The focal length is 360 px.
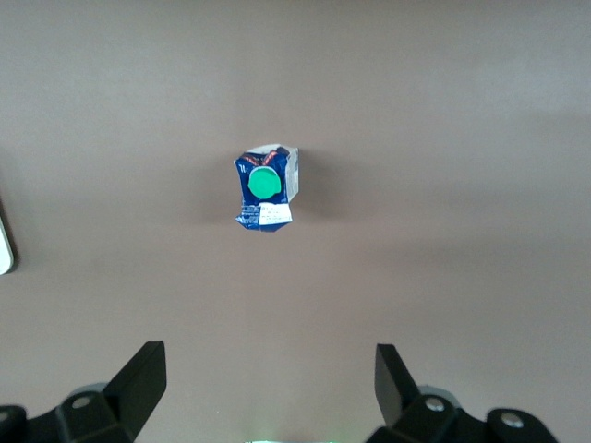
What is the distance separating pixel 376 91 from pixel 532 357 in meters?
0.55

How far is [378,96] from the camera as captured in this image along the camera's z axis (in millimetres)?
535

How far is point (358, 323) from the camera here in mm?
637

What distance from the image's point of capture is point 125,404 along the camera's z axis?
4.55 inches

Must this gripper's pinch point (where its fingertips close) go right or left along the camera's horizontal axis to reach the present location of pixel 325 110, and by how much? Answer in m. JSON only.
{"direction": "right", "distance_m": 0.053}

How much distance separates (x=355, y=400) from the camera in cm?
68.1

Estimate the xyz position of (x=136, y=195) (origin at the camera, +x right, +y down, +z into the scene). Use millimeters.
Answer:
(-266, -46, 586)

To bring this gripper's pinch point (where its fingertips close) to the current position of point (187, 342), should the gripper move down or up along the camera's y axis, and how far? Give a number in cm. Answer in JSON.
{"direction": "down", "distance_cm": 16.2}

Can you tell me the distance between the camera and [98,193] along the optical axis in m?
0.59

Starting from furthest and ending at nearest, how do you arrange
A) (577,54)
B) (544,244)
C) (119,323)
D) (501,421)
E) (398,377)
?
(119,323)
(544,244)
(577,54)
(398,377)
(501,421)

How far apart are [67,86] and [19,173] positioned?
169 mm

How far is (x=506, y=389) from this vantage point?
2.185 feet

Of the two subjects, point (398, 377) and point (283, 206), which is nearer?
point (398, 377)

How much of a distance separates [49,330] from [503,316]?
827 millimetres

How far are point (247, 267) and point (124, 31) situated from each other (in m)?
0.41

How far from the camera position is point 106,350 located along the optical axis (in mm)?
667

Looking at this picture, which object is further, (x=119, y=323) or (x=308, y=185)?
(x=119, y=323)

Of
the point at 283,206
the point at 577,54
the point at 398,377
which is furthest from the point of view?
the point at 577,54

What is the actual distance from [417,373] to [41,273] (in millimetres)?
706

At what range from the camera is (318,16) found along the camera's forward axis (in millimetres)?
509

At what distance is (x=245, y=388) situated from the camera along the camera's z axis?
68.1 cm

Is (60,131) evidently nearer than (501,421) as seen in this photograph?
No

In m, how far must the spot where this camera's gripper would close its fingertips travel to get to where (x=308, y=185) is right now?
0.43

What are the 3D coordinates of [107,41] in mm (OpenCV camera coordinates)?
(-282, -269, 525)

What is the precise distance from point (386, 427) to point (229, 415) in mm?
709

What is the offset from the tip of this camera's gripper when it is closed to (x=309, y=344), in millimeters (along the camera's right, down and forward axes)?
(33, 163, 488)

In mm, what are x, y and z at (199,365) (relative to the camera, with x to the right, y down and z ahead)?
(-186, 268, 670)
